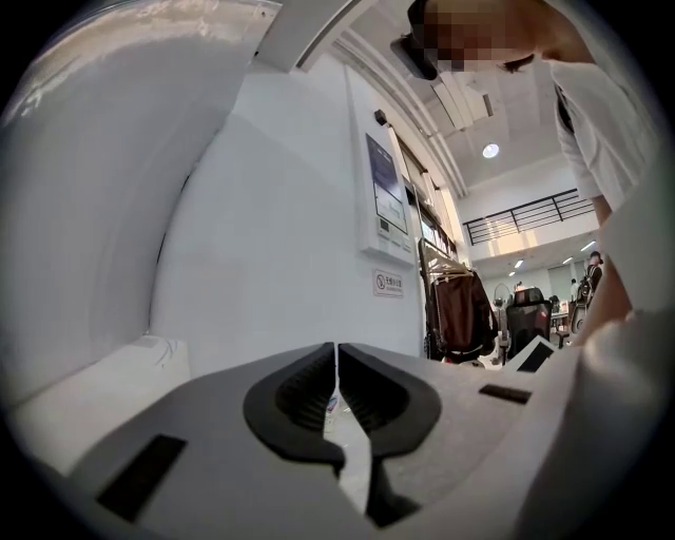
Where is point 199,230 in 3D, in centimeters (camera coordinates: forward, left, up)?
(28.7, 29.4, 7.9)

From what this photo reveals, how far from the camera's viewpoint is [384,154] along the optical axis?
96.1 centimetres

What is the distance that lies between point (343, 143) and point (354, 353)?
3.092ft

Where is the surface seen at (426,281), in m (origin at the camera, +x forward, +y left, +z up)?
(0.840, -0.539, -0.087)

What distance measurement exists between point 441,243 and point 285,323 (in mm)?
3173

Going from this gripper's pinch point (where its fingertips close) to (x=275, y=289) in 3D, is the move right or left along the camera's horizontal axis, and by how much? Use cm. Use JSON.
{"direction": "left", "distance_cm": 15.2}

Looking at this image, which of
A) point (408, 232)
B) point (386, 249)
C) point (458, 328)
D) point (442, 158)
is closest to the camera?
point (386, 249)

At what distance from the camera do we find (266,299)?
36.4cm

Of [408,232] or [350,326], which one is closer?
[350,326]

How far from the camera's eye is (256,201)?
1.273 ft

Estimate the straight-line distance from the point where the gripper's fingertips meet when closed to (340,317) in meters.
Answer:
0.408

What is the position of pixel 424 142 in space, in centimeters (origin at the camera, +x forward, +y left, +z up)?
(287.2, -213.8, 289.1)

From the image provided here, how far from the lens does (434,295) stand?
1377mm

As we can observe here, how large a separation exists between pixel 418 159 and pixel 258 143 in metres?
4.356

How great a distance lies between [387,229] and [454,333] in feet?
3.870

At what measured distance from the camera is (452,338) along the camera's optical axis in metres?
1.129

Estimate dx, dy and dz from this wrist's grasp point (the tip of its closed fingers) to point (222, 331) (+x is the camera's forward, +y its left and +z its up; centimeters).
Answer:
(17.4, 24.4, -8.6)

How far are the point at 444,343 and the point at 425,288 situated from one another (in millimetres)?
345

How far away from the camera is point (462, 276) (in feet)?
3.827

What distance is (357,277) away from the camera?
23.22 inches

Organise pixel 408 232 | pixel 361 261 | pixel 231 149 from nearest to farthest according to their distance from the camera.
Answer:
pixel 231 149 < pixel 361 261 < pixel 408 232

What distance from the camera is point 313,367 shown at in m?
0.079

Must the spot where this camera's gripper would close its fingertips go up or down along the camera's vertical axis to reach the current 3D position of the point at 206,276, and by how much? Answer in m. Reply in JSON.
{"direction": "up", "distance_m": 0.031}

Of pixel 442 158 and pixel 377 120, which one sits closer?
pixel 377 120

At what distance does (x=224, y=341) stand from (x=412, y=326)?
844 mm

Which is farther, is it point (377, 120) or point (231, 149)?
point (377, 120)

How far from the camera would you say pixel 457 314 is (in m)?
1.147
